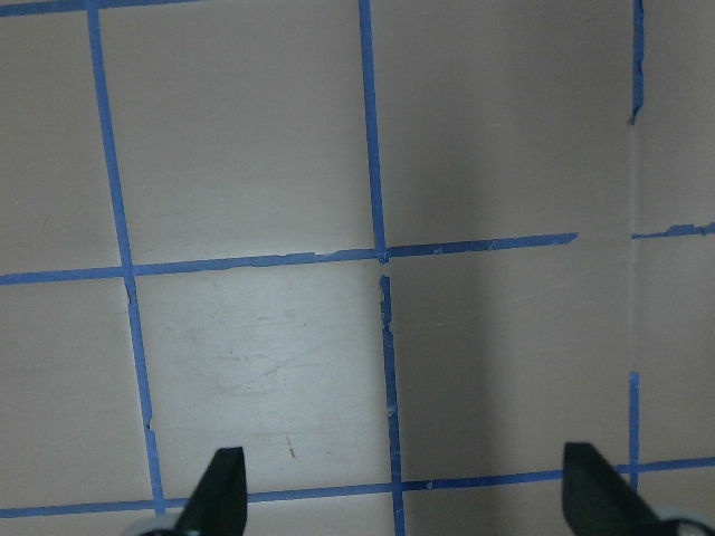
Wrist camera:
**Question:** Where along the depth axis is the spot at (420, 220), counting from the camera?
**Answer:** From the viewpoint of this photo, the spot at (420, 220) is 48.6 cm away.

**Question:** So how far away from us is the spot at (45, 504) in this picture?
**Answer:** Along the camera's viewing axis, the spot at (45, 504) is 52.3 cm out.

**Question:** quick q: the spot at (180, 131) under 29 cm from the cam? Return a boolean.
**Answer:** false

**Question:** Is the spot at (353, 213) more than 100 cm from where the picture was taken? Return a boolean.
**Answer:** false

